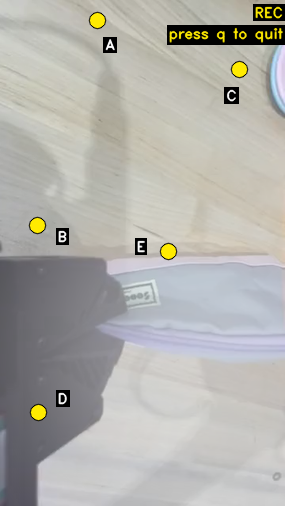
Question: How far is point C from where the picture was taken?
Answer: Its depth is about 25.2 centimeters.

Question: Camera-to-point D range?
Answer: Approximately 10.8 centimeters.

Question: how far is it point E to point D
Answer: Straight line: 18.7 centimeters.

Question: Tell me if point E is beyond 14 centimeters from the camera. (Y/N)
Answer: Y

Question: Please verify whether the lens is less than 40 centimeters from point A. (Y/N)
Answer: Y

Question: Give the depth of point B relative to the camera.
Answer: Looks like 24.3 centimeters.

